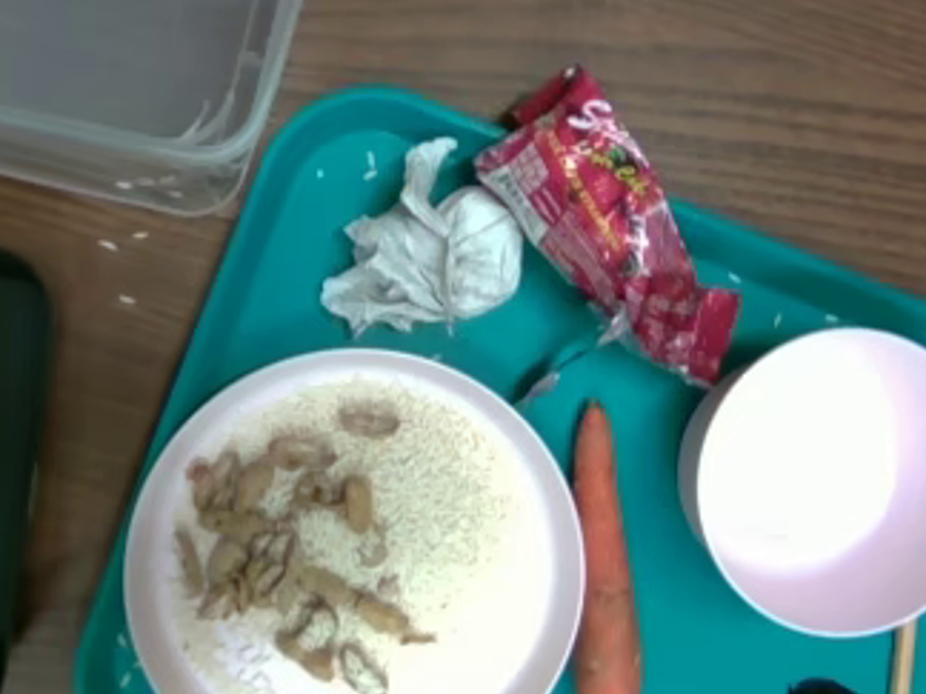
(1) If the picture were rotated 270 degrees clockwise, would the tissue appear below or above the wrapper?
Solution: below
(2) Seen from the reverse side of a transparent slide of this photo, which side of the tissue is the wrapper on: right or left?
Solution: left
